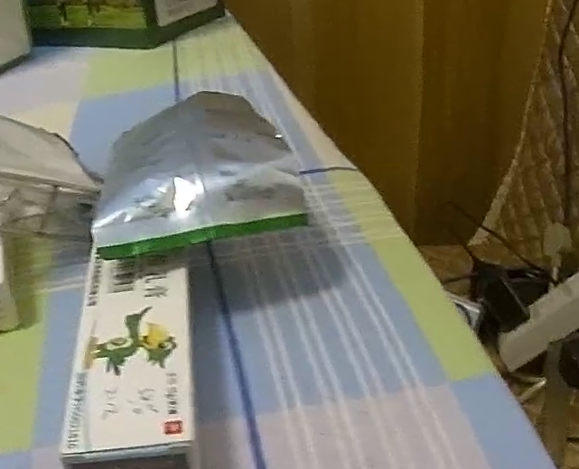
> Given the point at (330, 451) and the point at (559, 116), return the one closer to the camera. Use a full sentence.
Comparing how far the point at (330, 451) and the point at (559, 116) are from the camera, the nearer is the point at (330, 451).
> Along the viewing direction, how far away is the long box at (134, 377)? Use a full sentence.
Looking through the camera, the long box at (134, 377) is about 20 cm away.
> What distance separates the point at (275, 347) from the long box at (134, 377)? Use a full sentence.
The real-world distance between the point at (275, 347) and the long box at (134, 377) is approximately 7 cm.
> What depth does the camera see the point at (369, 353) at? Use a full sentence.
The point at (369, 353) appears at a camera distance of 25 cm.
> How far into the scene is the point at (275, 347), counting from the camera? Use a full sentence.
The picture puts the point at (275, 347) at a depth of 25 cm.
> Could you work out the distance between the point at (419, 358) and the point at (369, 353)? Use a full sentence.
Between the point at (419, 358) and the point at (369, 353), the distance is 2 cm.
